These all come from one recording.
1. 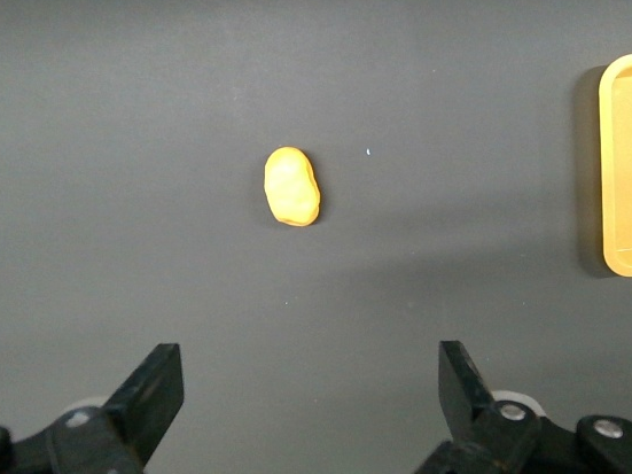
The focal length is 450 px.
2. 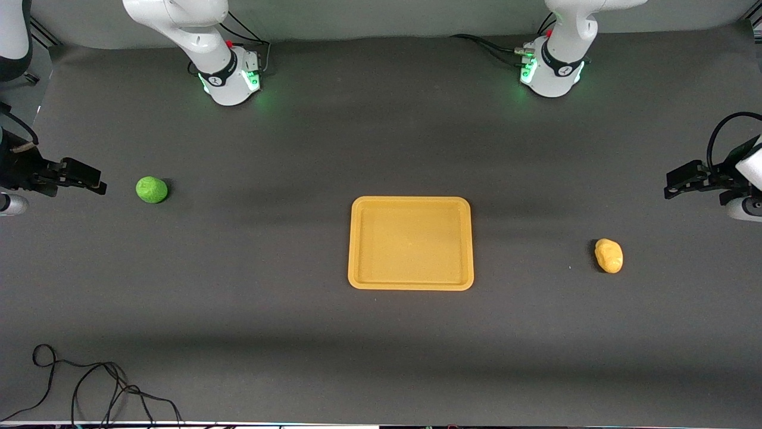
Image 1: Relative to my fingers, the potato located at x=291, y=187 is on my left.
